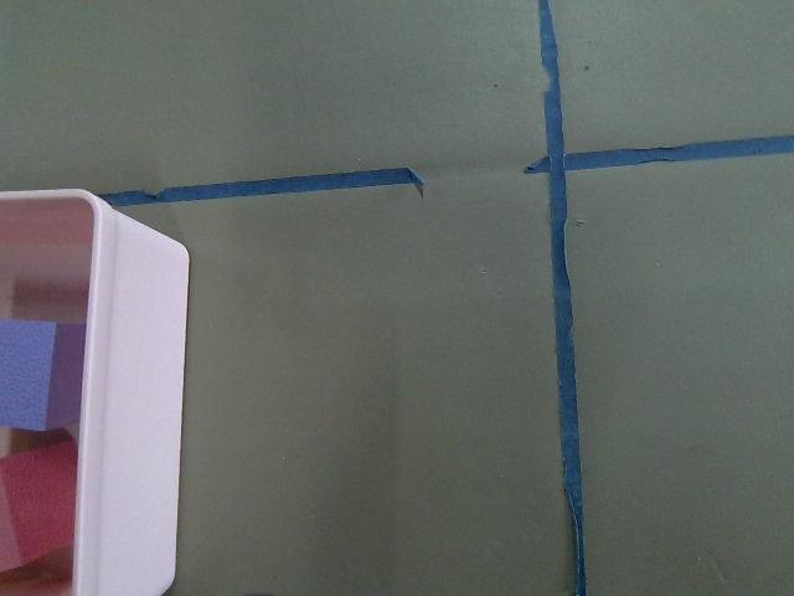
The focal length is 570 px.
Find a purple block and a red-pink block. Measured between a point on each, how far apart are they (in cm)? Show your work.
Purple block: pixel (40, 350), depth ≈ 32.4 cm
Red-pink block: pixel (40, 477), depth ≈ 34.4 cm
Difference in the image plane ≈ 7.9 cm
Depth difference = 34.4 − 32.4 = 2.0 cm
Straight-line distance = √(difference in the image plane² + depth difference²) = √(7.9² + 2.0²) = 8.1 cm
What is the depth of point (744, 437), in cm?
32.2
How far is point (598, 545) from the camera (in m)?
0.329
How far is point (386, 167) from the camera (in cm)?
36.5
